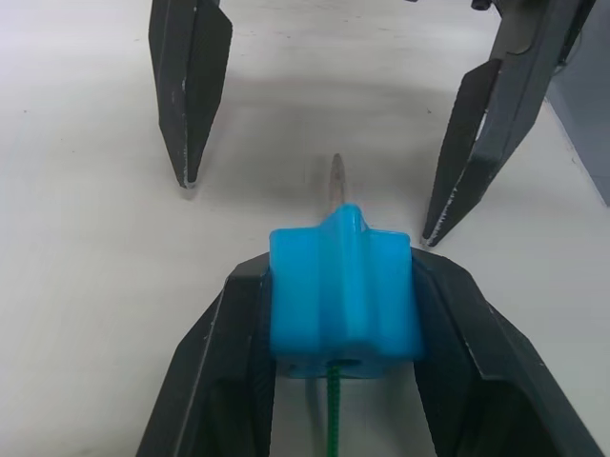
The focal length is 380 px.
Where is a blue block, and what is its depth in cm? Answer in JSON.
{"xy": [344, 308], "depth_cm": 6.9}
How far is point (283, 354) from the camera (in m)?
0.072
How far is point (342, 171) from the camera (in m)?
0.118
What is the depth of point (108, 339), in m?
0.086
